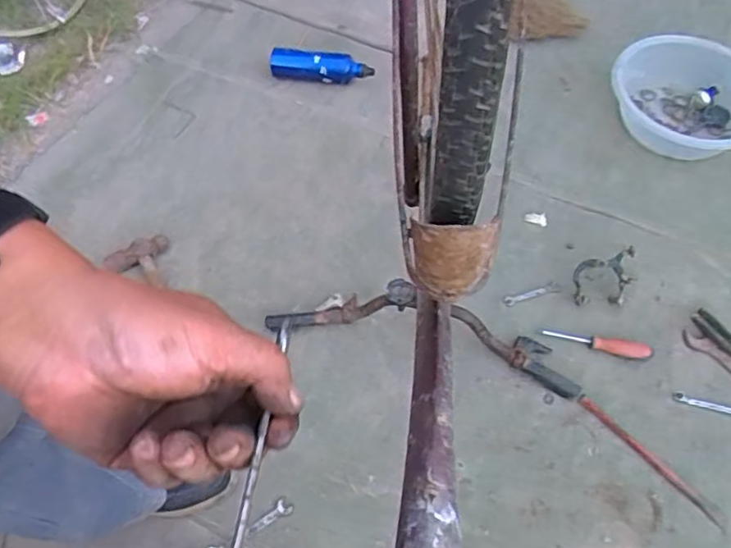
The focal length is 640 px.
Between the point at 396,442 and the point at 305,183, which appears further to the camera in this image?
the point at 305,183

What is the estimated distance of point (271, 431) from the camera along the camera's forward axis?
305mm

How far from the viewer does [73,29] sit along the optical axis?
1.644m

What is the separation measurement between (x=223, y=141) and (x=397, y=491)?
33.57 inches

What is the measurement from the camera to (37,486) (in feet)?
2.586

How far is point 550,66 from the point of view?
1423 mm

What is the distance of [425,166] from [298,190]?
1.935ft

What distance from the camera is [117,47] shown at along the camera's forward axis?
1613 millimetres

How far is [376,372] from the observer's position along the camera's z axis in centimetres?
112.7

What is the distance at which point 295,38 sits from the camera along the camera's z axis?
64.34 inches

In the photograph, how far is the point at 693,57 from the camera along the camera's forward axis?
1275 mm

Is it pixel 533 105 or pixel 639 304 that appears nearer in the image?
pixel 639 304

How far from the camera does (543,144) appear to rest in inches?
52.91

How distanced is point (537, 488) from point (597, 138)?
0.739m

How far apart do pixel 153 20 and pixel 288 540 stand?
1.356m

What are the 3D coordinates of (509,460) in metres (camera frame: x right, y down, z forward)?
(0.232, 0.300, 1.026)

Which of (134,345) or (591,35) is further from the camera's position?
(591,35)

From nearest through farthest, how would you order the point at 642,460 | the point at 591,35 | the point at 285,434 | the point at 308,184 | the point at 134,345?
the point at 134,345 → the point at 285,434 → the point at 642,460 → the point at 308,184 → the point at 591,35

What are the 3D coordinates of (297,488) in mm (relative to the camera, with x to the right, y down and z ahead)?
(-109, 344, 1022)

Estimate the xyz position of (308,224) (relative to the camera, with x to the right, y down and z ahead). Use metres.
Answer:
(-0.114, -0.099, 1.278)

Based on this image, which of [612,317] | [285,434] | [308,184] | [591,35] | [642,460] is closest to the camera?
[285,434]

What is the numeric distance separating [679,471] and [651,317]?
267 mm

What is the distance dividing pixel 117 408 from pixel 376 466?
79.9 cm
